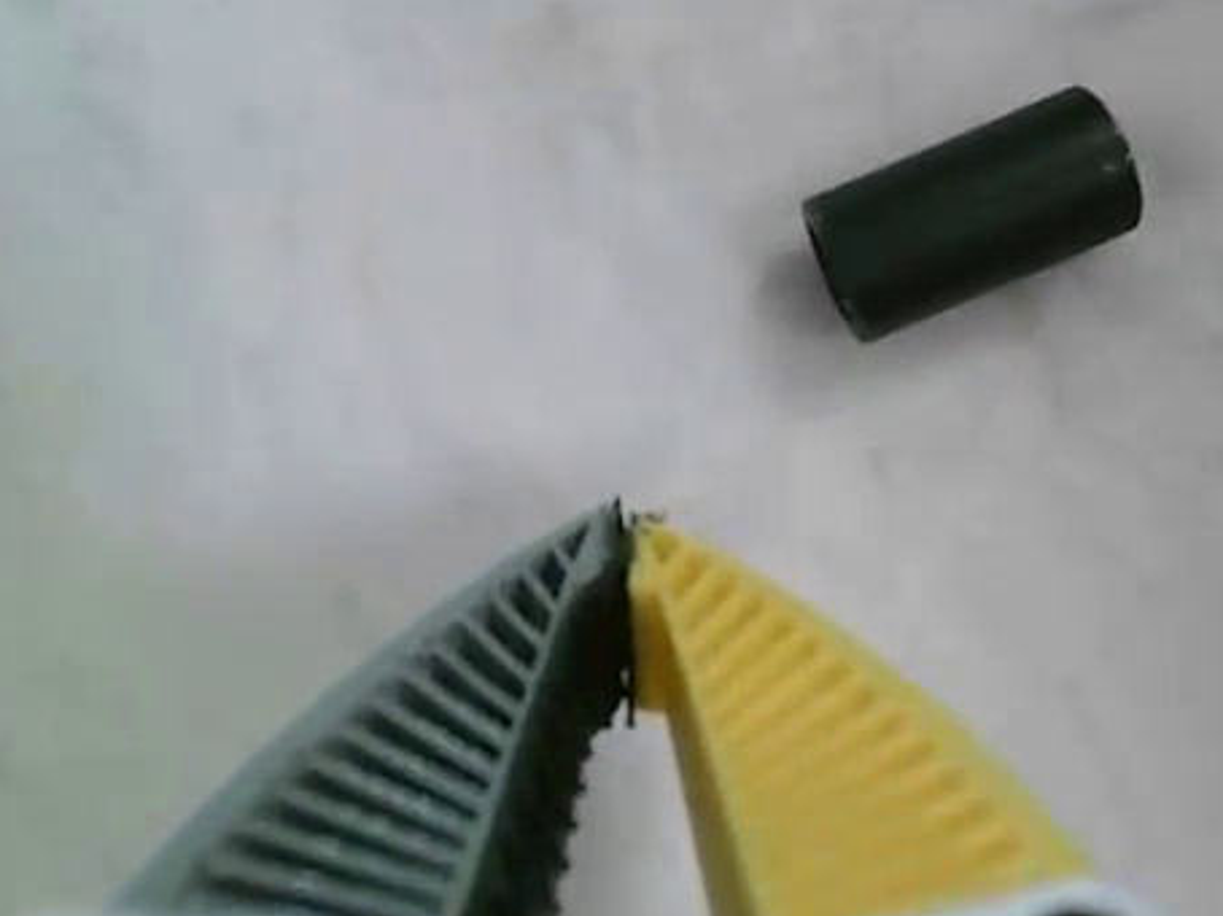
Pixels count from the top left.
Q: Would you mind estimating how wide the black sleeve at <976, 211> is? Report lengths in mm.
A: 17 mm
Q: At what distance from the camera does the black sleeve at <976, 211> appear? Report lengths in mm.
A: 133 mm
